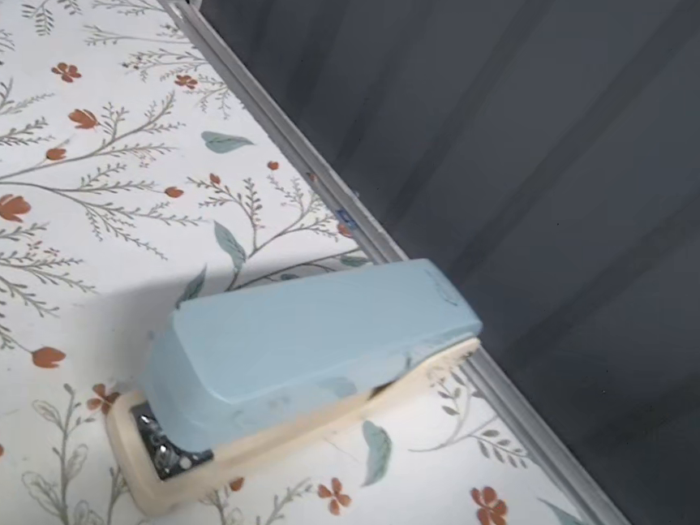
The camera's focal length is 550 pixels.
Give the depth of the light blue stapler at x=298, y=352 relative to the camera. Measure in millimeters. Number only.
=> 167
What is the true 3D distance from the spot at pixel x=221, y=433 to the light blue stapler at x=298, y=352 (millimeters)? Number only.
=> 32
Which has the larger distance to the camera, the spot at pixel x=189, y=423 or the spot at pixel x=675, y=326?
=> spot at pixel x=675, y=326
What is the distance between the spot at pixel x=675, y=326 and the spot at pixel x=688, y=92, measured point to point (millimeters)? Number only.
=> 99
